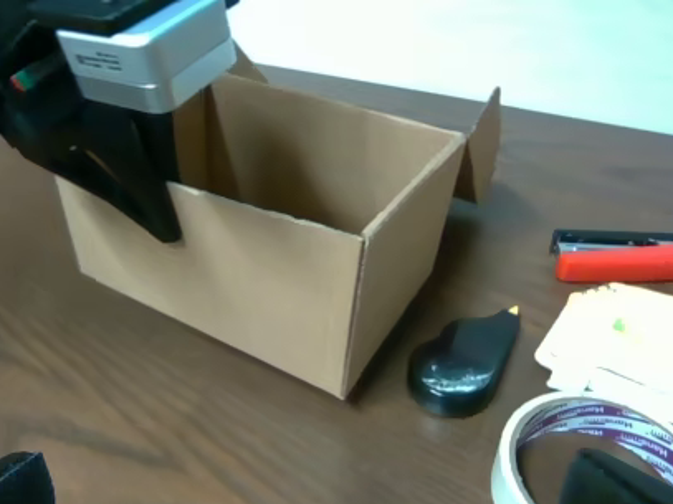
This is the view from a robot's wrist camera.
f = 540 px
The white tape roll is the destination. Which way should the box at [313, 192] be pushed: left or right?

Right.

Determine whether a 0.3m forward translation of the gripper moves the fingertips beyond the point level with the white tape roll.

Yes.

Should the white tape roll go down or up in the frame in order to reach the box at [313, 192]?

Up.

